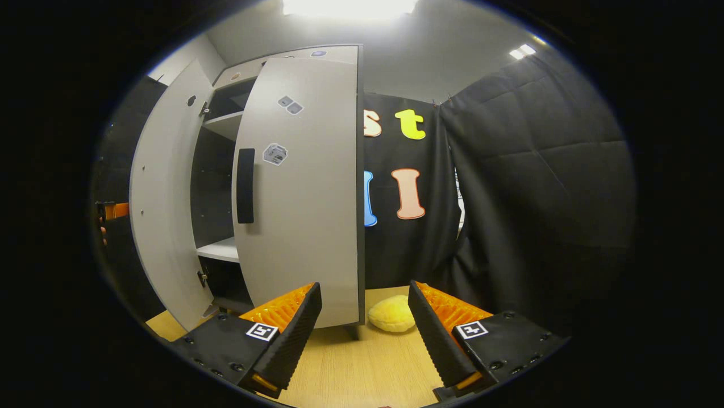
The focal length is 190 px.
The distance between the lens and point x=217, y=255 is 37.2 cm.
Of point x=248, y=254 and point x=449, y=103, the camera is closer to point x=248, y=254.
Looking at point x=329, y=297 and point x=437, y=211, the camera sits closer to point x=329, y=297.
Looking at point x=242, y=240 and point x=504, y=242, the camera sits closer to point x=242, y=240.
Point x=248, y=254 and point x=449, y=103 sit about 137.8 cm from each other.
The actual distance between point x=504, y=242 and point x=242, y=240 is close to 94.6 cm.
